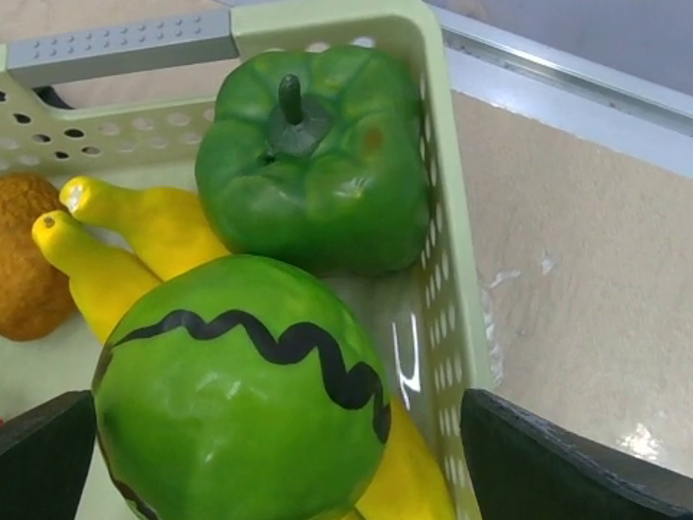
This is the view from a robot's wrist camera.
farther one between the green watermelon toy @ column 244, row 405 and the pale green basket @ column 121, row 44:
The pale green basket
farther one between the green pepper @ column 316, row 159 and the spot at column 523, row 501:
The green pepper @ column 316, row 159
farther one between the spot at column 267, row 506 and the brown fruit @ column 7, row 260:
The brown fruit @ column 7, row 260
